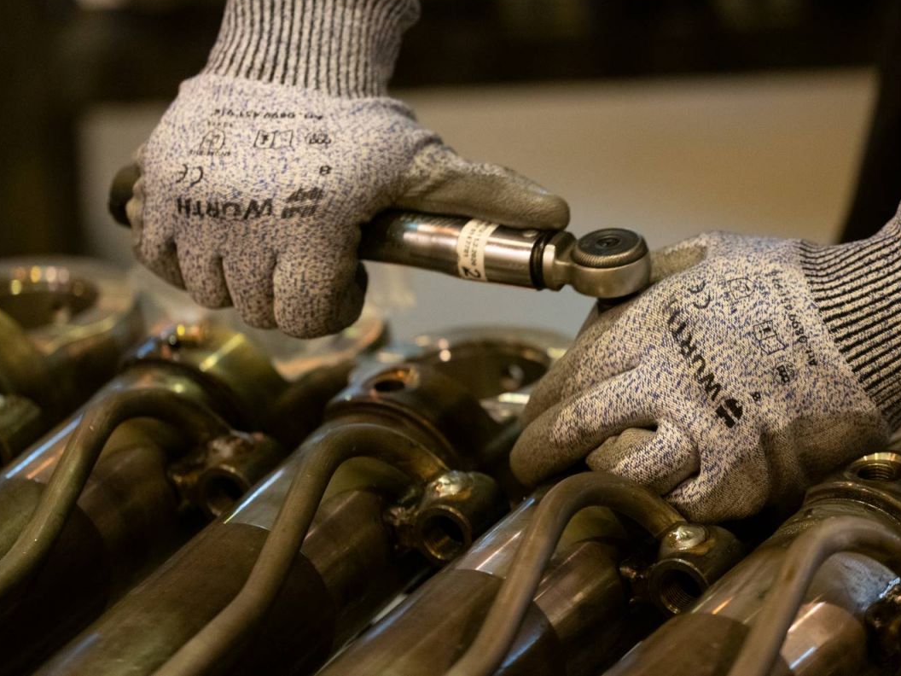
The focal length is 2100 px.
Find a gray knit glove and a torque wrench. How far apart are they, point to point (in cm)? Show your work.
Gray knit glove: pixel (762, 364), depth ~ 87.0 cm
Torque wrench: pixel (486, 249), depth ~ 90.8 cm
Offset in the image plane ~ 12.5 cm
Depth offset = 90.8 - 87.0 = 3.8 cm
Total distance = sqrt(offset in the image plane**2 + depth offset**2) = sqrt(12.5**2 + 3.8**2) = 13.1 cm
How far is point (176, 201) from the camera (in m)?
0.960
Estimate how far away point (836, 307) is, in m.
0.890
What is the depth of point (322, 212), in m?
0.932
